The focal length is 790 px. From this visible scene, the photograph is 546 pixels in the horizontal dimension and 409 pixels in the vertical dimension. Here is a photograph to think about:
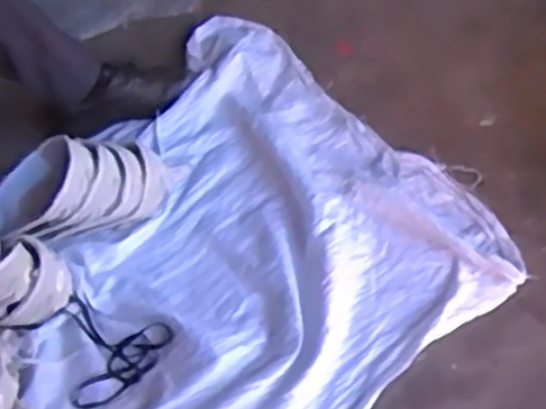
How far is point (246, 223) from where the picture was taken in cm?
120.8

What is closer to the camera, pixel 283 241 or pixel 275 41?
pixel 283 241

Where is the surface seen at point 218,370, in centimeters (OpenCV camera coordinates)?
(-7.2, 22.0, 105.1)

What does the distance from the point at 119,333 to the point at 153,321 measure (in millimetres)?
50

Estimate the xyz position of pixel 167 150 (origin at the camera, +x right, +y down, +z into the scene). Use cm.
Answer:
(-17.1, -8.9, 128.5)

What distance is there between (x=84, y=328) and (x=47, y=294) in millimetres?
77

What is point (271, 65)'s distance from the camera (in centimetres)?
137.7

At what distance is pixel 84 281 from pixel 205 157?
28.6 cm

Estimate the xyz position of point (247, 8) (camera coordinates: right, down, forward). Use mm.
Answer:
(-48, -375, 1504)

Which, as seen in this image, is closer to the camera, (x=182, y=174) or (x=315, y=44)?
(x=182, y=174)

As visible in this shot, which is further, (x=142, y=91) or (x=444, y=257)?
(x=142, y=91)

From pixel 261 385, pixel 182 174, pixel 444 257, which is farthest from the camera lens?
pixel 182 174

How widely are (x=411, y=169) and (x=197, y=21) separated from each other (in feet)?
1.679

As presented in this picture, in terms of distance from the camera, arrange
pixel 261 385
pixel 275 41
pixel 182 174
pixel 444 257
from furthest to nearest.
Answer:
pixel 275 41 → pixel 182 174 → pixel 444 257 → pixel 261 385

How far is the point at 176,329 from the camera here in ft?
3.602

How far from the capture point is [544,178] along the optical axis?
1.228 m

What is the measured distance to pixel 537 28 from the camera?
1420 millimetres

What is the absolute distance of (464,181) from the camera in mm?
1236

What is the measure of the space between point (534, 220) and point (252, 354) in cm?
47.0

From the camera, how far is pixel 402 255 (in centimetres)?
115.8

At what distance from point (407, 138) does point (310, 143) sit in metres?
0.162

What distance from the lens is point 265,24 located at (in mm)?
1487

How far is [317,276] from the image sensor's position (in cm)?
111.3
